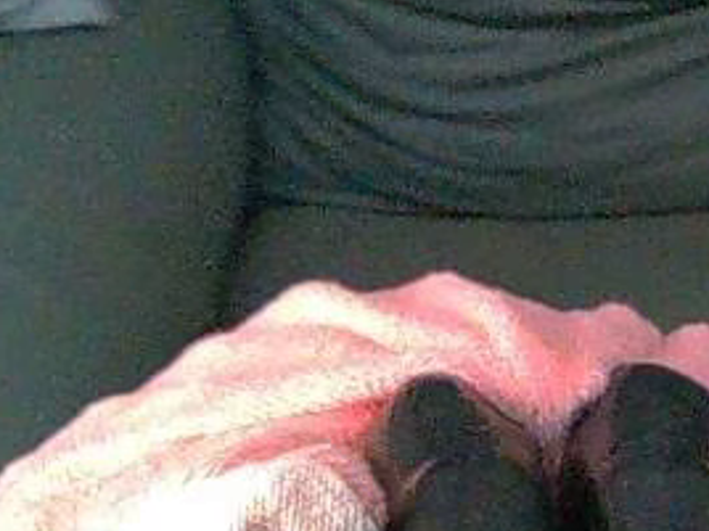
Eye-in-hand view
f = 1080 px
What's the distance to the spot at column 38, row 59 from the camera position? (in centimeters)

62.3 cm.

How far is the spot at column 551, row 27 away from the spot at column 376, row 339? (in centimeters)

64.3 cm.

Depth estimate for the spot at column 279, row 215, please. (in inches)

30.2 in.

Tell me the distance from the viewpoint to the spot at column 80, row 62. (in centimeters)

63.6 cm.

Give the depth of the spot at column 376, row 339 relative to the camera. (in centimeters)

11.7 cm.

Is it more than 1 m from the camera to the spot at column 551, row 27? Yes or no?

No.

